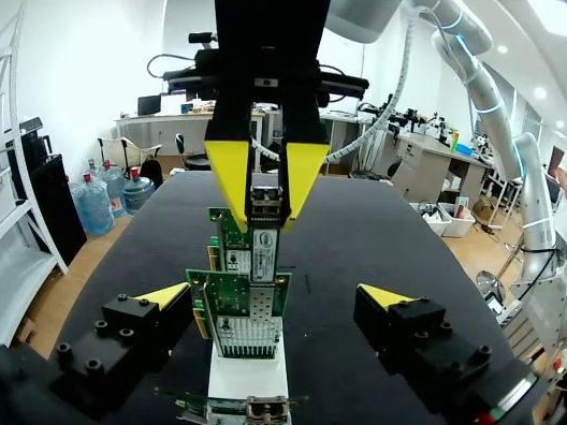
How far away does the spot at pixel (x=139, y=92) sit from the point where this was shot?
I'd estimate 90.3 inches.
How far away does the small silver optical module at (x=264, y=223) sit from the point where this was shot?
4.4 inches.
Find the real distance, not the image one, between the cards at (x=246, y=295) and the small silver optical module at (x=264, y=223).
Close to 2.3 inches.
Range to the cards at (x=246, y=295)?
Roughly 5.5 inches.
